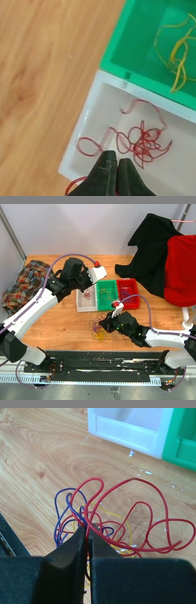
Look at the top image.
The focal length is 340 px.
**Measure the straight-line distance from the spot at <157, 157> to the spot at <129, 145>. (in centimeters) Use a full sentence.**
Taking depth into account, the spot at <157, 157> and the spot at <129, 145> are 3.9 cm apart.

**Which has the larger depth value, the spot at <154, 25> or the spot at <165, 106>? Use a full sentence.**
Of the pair the spot at <154, 25> and the spot at <165, 106>, the one farther out is the spot at <154, 25>.

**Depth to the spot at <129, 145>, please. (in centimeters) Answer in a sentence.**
The camera's distance to the spot at <129, 145> comes out to 41.2 cm.

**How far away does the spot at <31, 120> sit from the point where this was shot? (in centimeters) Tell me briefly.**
The camera depth at the spot at <31, 120> is 49.5 cm.

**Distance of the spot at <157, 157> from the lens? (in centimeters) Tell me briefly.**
The depth of the spot at <157, 157> is 39.3 cm.

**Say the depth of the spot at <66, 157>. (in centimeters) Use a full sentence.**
The spot at <66, 157> appears at a camera distance of 36.5 cm.

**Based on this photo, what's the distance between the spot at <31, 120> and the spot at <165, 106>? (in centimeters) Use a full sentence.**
The spot at <165, 106> lies at a distance from the spot at <31, 120> of about 24.0 cm.

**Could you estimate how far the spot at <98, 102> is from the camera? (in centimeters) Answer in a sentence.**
The camera's distance to the spot at <98, 102> comes out to 35.9 cm.

